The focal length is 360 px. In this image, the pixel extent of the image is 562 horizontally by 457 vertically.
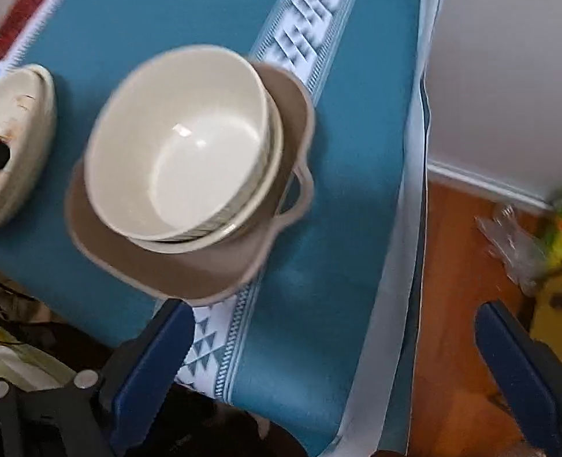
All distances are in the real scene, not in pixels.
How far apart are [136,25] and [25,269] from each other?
0.955ft

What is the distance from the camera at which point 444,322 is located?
2.711 feet

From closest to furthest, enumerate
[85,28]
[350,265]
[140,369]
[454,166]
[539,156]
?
[140,369] < [350,265] < [85,28] < [539,156] < [454,166]

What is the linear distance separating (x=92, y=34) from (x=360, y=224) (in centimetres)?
40.0

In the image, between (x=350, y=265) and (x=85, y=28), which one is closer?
(x=350, y=265)

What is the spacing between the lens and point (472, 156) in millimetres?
728

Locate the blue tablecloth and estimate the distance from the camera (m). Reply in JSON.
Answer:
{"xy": [331, 273], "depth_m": 0.225}

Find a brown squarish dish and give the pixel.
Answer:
(215, 267)

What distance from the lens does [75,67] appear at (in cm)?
34.2

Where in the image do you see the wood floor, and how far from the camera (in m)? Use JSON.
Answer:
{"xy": [453, 273], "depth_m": 0.850}

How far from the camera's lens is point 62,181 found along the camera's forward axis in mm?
301

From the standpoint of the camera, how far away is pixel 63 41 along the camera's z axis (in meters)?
0.366

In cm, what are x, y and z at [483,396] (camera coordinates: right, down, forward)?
(51.4, 45.7, 75.1)

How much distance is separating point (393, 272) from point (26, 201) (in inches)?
14.09

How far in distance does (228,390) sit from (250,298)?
6.6cm

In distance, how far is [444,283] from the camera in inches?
33.45

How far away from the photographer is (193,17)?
0.320 m

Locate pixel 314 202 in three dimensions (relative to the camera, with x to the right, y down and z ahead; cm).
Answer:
(2.3, -1.8, 24.0)

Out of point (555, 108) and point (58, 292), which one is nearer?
point (58, 292)

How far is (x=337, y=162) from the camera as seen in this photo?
9.52 inches
